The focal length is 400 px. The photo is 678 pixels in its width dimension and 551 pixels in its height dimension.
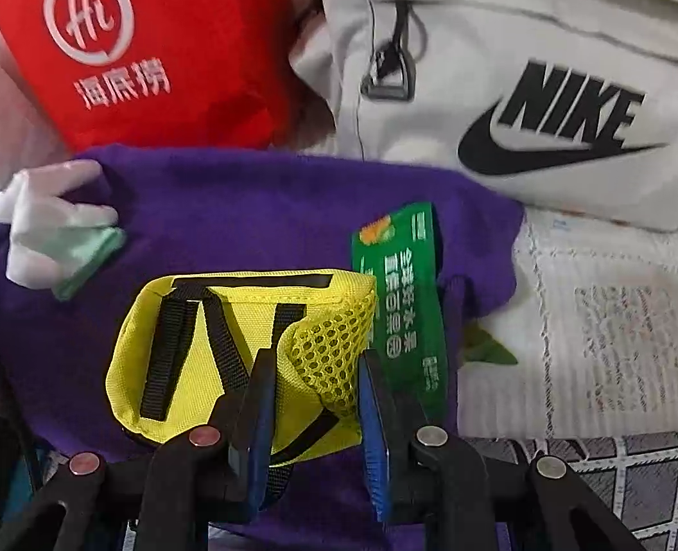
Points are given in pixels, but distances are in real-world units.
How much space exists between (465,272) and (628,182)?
14.0 centimetres

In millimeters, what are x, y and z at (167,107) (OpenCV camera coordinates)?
(-129, -126, 258)

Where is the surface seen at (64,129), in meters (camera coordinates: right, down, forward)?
(-0.259, -0.137, 0.289)

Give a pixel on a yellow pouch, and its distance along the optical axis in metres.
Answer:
(234, 344), 0.126 metres

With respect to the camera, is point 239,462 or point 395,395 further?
point 395,395

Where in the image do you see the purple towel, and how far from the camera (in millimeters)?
(246,222), 258 millimeters

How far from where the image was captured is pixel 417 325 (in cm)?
17.8

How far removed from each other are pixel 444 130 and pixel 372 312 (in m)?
0.140

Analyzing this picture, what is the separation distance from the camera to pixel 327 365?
11.1 cm

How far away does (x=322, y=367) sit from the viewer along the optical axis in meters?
0.111

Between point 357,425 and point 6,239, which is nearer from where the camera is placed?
point 357,425

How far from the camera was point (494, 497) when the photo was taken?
6.5 cm

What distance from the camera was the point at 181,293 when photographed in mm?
145

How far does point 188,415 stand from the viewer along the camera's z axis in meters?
0.116

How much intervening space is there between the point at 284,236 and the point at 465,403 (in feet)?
0.486

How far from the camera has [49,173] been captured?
233 millimetres

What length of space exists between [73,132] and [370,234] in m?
0.292

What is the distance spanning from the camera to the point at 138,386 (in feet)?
0.409

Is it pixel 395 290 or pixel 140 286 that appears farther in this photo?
pixel 140 286
